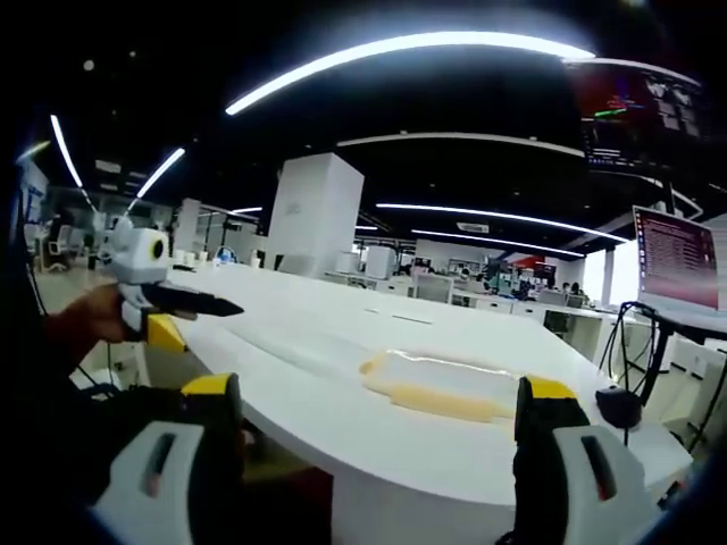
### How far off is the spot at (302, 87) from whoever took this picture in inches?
about 78.6 inches

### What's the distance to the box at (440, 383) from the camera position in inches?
about 11.4 inches

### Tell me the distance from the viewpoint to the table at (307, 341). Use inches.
about 15.4 inches

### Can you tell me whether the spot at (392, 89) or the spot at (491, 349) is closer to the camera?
the spot at (491, 349)

